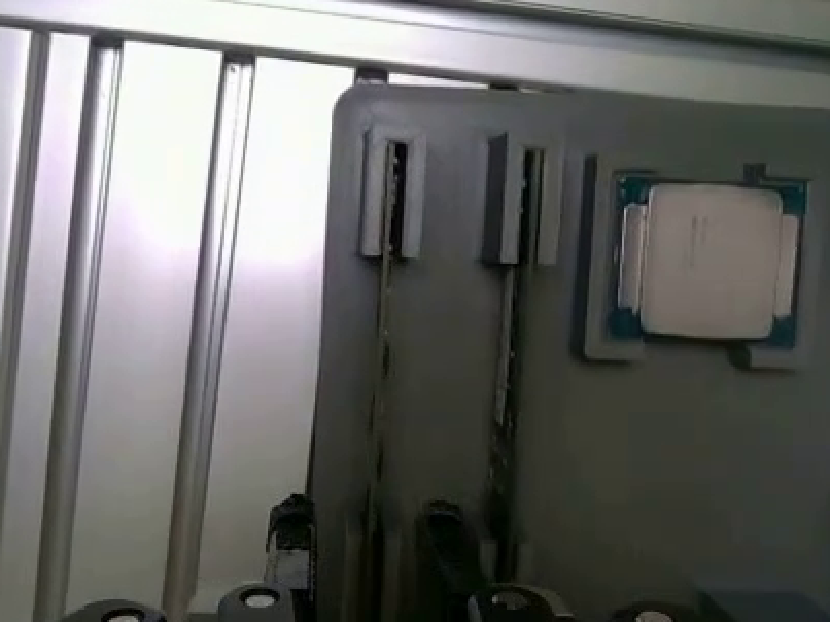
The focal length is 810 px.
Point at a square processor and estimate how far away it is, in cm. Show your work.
Pixel: (703, 250)
Edges: (616, 255), (795, 264)
Size in the image = √((795 - 616)² + (264 - 255)²) = 179 px
True size ≈ 5.0 cm
Depth = focal length · true size / size in the image = 810 · 5.0 / 179 = 22.6 cm
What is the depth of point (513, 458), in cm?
23.3
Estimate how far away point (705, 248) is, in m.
0.220
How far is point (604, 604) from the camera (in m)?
0.237
